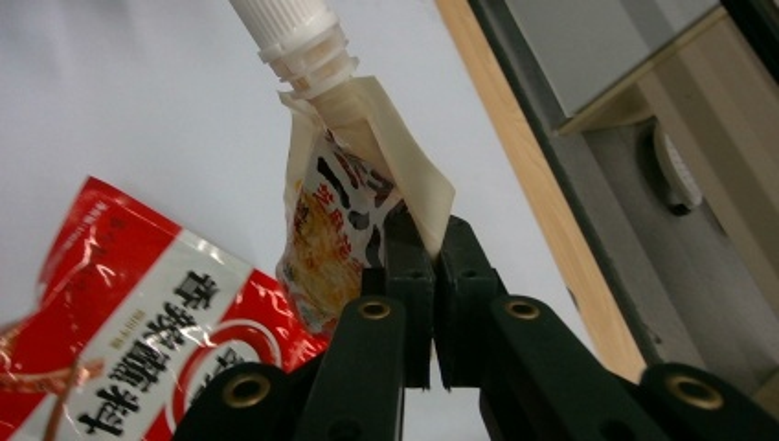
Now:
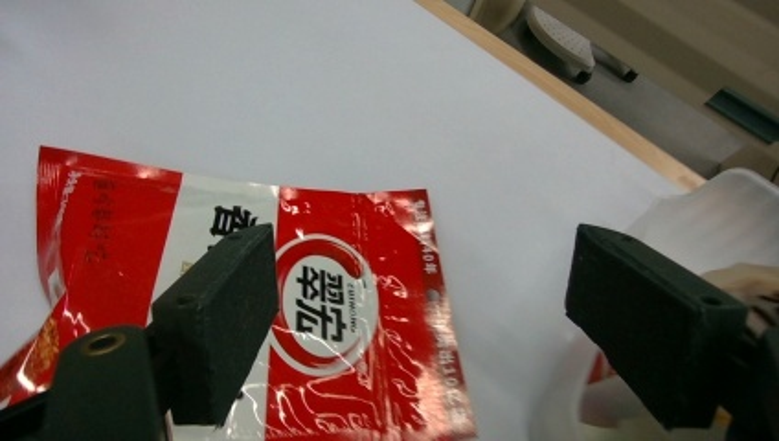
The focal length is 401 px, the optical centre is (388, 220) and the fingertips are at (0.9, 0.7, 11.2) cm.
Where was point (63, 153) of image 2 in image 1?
[102, 184]
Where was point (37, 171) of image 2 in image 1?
[79, 192]
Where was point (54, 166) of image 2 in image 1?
[92, 192]
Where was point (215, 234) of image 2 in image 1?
[177, 294]
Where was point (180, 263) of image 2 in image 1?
[135, 310]
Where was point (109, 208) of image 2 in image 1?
[109, 245]
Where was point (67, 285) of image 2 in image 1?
[43, 304]
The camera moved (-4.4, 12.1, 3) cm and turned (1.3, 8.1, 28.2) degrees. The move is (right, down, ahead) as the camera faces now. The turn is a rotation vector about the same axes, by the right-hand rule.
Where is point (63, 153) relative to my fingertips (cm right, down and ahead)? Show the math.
Match in image 1: (102, 184)
Lens distortion: small
With the camera's turn undone = (102, 184) rotated by (-1.3, -8.1, -28.2) degrees = (30, 361)
Disparity in y = 361 - 153 = 208 px
Pixels from centre = 361 - 220 = 141 px
Depth = (focal length × move down - pixels from centre × move ahead) / disparity = (401 × 12.1 - 141 × 3) / 208 = (4852.1 - 423) / 208 = 4429.1 / 208 = 21.3 cm
Right of the camera ≈ -17.5 cm
Down from the camera ≈ -3.6 cm
From the fingertips = (right, down, depth) - fingertips = (-17.5, -3.6, 21.3) - (0.9, 0.7, 11.2) = (-18.4, -4.3, 10.1) cm
Is that point where the fingertips would close? no
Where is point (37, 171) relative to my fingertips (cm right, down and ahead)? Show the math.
Match in image 1: (79, 192)
Lens distortion: small
With the camera's turn undone = (79, 192) rotated by (-1.3, -8.1, -28.2) degrees = (8, 382)
Disparity in y = 382 - 171 = 211 px
Pixels from centre = 382 - 220 = 162 px
Depth = (focal length × move down - pixels from centre × move ahead) / disparity = (401 × 12.1 - 162 × 3) / 211 = (4852.1 - 486) / 211 = 4366.1 / 211 = 20.7 cm
Right of the camera ≈ -18.4 cm
Down from the camera ≈ -2.5 cm
From the fingertips = (right, down, depth) - fingertips = (-18.4, -2.5, 20.7) - (0.9, 0.7, 11.2) = (-19.3, -3.2, 9.5) cm
Is that point where the fingertips would close? no
